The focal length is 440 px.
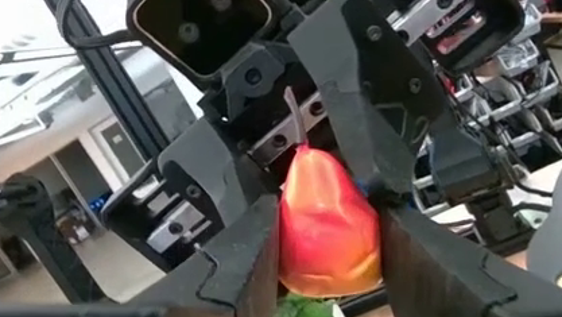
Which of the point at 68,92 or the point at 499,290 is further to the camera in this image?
the point at 68,92

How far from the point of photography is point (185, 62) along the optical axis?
175 mm

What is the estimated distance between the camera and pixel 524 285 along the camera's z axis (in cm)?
6.3

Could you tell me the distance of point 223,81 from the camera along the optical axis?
0.173 metres

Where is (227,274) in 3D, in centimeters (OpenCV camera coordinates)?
(-0.8, 1.8, 6.7)

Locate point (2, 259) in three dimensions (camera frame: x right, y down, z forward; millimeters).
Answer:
(-2538, 917, 4009)

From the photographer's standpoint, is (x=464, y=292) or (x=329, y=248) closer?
(x=464, y=292)

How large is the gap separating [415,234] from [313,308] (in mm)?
453

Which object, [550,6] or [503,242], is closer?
[503,242]

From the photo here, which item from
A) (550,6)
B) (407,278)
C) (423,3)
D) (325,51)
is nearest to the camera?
(407,278)

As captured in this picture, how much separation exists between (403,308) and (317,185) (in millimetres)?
31

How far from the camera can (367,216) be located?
98mm

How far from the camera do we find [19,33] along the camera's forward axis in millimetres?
4029

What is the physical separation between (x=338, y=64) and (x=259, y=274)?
0.083m

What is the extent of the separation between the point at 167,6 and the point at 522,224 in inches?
20.87

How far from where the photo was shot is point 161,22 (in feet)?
0.547

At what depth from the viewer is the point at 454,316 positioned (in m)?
0.068

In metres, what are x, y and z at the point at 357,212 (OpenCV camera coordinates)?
(0.017, 0.012, 0.097)

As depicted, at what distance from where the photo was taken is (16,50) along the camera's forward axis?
4092mm

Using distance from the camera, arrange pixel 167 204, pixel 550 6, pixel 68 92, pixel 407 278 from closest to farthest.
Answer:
pixel 407 278, pixel 167 204, pixel 550 6, pixel 68 92

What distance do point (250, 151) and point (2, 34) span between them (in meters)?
4.664

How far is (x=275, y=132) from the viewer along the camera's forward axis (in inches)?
6.90

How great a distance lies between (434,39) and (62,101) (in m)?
4.534
